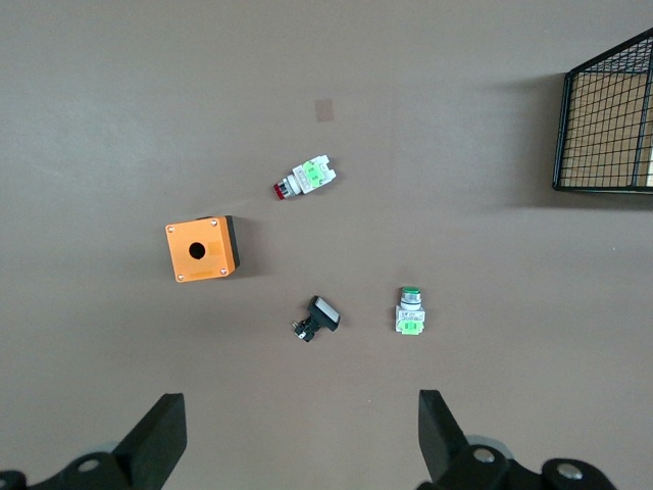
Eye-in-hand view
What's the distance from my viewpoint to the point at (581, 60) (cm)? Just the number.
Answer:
52.5
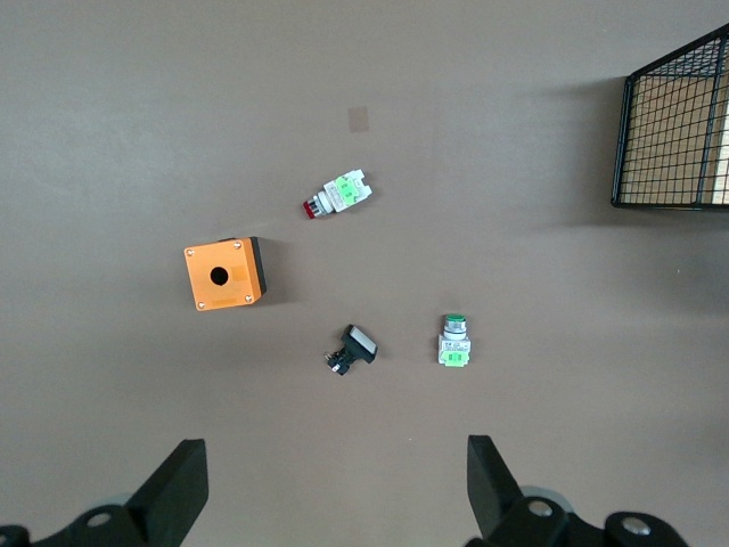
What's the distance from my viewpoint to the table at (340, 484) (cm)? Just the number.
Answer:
63.7
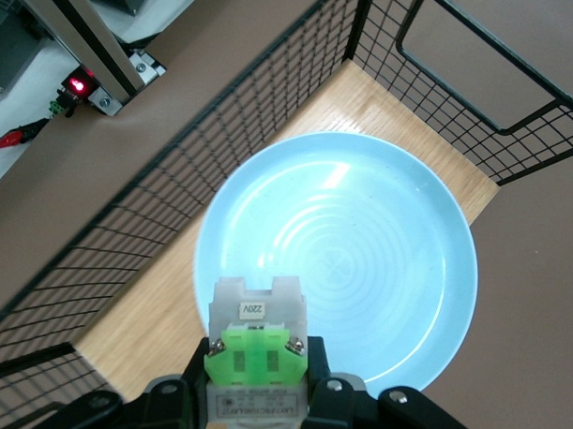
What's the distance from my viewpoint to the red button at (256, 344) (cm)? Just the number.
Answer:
13.0
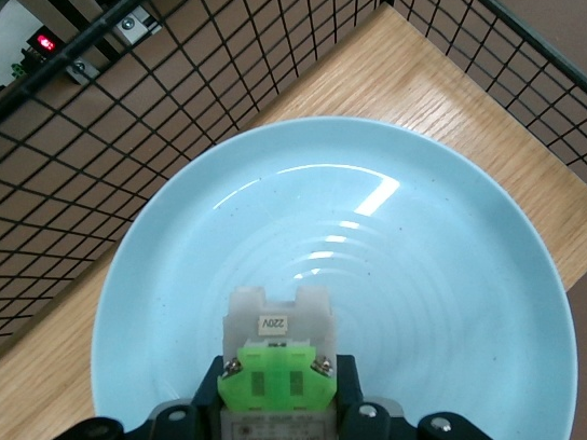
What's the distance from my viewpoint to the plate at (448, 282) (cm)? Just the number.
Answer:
17.7
